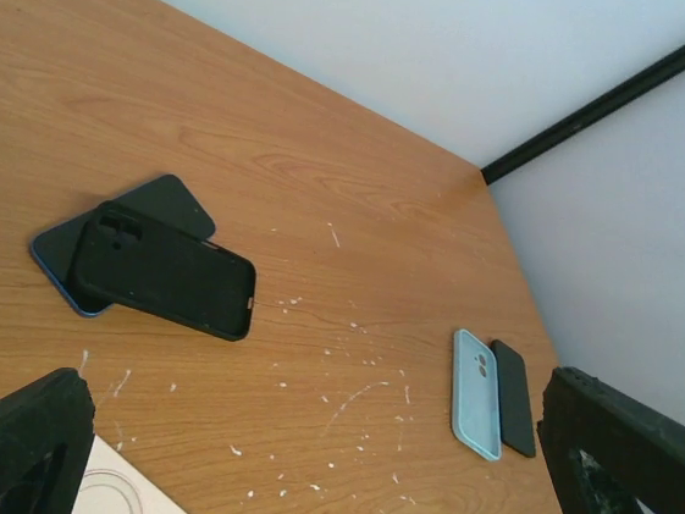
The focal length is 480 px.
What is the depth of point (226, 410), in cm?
37.2
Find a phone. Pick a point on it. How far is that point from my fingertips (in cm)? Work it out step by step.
Where the fingertips would meet: at (315, 397), depth ~ 9.5 cm
Phone: at (476, 404), depth ~ 58.7 cm
Ahead = object depth - fingertip depth = 58.7 - 9.5 = 49.2 cm
Right of the fingertips ~ 20.6 cm
Down from the fingertips ~ 19.0 cm
Straight-line distance = sqrt(ahead**2 + right**2 + down**2) = sqrt(49.2**2 + 20.6**2 + 19.0**2) = 56.6 cm
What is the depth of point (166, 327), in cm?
37.2
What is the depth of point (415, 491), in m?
0.46
